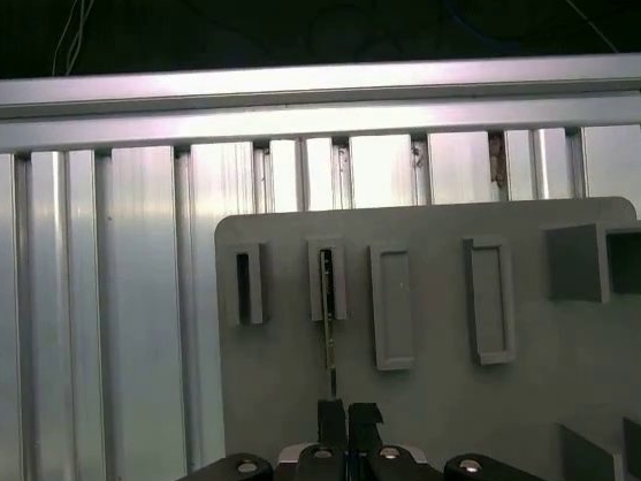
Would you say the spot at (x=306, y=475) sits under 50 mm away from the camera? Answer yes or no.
No.
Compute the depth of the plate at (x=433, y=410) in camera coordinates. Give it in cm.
21.7 cm.
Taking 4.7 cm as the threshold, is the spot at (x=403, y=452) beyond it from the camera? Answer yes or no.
Yes.
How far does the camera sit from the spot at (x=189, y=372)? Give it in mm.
225 mm.
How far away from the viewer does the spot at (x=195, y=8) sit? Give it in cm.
106.3 cm.
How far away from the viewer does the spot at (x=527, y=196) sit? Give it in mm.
231 mm.
